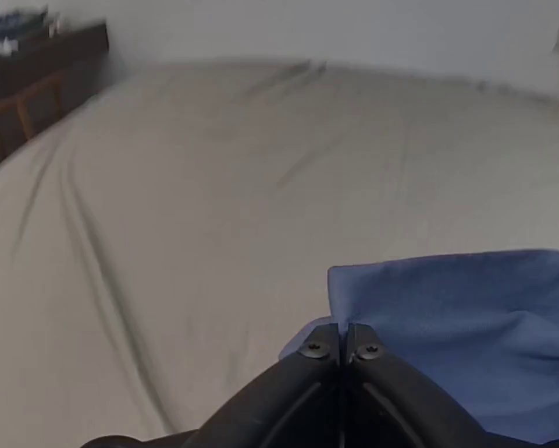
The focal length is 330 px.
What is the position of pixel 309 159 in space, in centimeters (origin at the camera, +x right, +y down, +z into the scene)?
(6.0, -12.9, 65.6)

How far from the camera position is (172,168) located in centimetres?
65.9

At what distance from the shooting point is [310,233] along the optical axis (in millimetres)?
498

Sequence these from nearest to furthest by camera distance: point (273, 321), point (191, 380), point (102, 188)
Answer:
point (191, 380) → point (273, 321) → point (102, 188)

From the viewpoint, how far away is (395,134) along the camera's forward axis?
73.1 cm

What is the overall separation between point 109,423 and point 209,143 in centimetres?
58.7

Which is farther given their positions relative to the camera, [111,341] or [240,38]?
[240,38]

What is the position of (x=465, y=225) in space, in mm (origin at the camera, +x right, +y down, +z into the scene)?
(299, 8, 481)

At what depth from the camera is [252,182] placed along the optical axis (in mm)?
607

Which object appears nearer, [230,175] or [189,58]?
[230,175]

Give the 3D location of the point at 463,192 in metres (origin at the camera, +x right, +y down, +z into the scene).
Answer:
(0.341, -0.053, 0.548)

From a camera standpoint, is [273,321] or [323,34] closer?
[273,321]

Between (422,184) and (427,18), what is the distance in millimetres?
769

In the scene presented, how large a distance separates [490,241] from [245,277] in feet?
1.23

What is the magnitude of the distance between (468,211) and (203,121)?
66.3 cm

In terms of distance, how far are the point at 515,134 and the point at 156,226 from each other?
2.931 feet

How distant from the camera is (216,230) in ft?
1.69

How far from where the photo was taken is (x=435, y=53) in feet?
3.27

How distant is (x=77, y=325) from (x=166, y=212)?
0.795ft

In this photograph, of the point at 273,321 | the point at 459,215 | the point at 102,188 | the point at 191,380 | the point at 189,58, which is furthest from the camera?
the point at 189,58

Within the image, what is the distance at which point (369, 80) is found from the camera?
1042 millimetres

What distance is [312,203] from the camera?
1.811 ft

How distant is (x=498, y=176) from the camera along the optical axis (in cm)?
57.8
